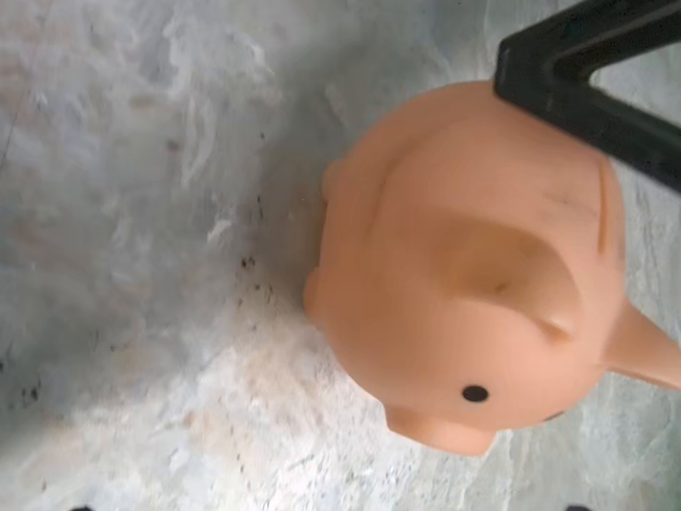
To fit around the peach-pink piggy bank, the fingers should spread 0.096 m.
From the viewpoint of this photo, the peach-pink piggy bank is 0.128 m away.
